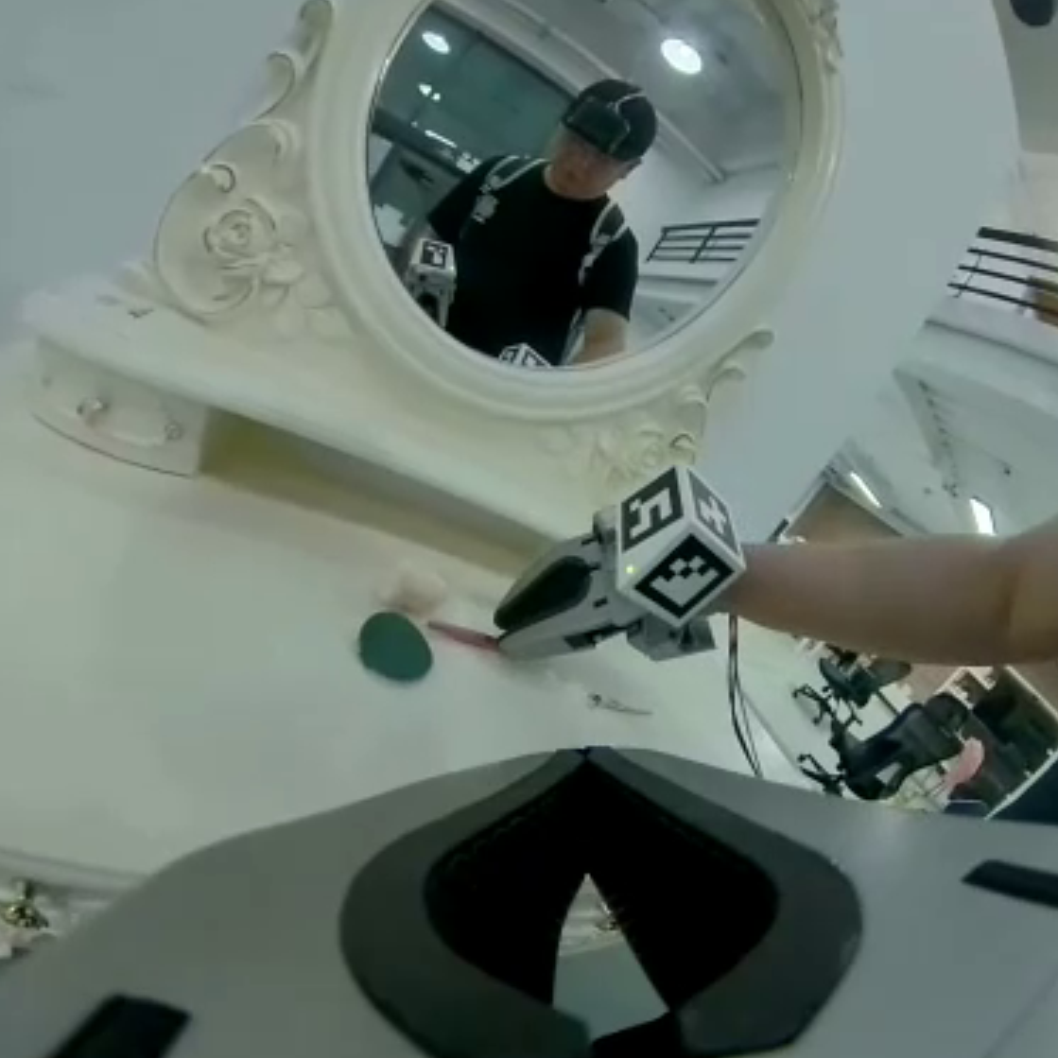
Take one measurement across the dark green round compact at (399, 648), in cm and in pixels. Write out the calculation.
Actual size ≈ 5.5 cm
Opposite edges: (360, 629), (429, 664)
Size in the image = √((429 - 360)² + (664 - 629)²) = 77 px
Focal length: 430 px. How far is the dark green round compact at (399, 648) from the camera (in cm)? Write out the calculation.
Distance from the camera = focal length × actual size / size in the image = 430 × 5.5 / 77 = 30.7 cm
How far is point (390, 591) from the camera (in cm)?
32.8
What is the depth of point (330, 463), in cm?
40.6
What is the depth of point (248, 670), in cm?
21.2
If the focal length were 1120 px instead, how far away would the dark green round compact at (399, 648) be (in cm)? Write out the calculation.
Distance from the camera = focal length × actual size / size in the image = 1120 × 5.5 / 77 = 80.0 cm
